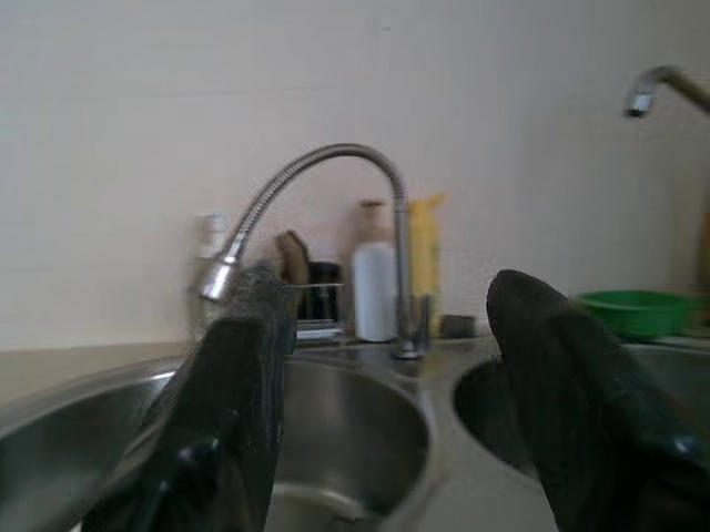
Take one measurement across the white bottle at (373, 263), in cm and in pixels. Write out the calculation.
True size ≈ 18.5 cm
Endpoints: (371, 200), (376, 340)
Size in the image = √((376 − 371)² + (340 − 200)²) = 140 px
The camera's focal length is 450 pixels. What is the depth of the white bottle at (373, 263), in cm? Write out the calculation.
Distance from the camera = focal length × true size ÷ size in the image = 450 × 18.5 ÷ 140 = 59.5 cm
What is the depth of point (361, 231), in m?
0.616
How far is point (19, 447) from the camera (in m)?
0.403
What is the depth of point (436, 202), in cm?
62.3
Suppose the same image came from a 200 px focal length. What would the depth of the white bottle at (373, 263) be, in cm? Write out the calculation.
Distance from the camera = focal length × true size ÷ size in the image = 200 × 18.5 ÷ 140 = 26.4 cm
